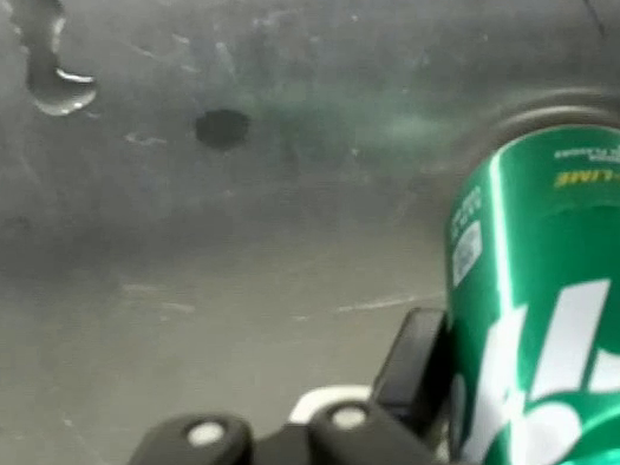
> Work out whether pixel <461, 229> or pixel <305, 202> is the more distant one.
a) pixel <461, 229>
b) pixel <305, 202>
b
> Tell me how far into the scene pixel <508, 399> sits, measured from the camera.
a) 12.6 centimeters
b) 27.3 centimeters
c) 128.6 centimeters
d) 59.3 centimeters
a
> Which one's further back, pixel <279, 353> or pixel <281, 87>?
a) pixel <281, 87>
b) pixel <279, 353>
b
> How far is pixel <253, 100> from where the picture was taken?
a) 36.3 centimeters
b) 19.8 centimeters
c) 10.8 centimeters
b
> How far away from the viewer does pixel <583, 342> sit?
a) 7.4 centimeters
b) 12.5 centimeters
b
> What distance is there between pixel <281, 87> and pixel <508, 399>?
a) 9.7 centimeters
b) 5.2 centimeters
a
> how far away is pixel <305, 202> from pixel <461, 229>
a) 2.3 centimeters
b) 1.6 centimeters
c) 3.4 centimeters
d) 4.9 centimeters
d
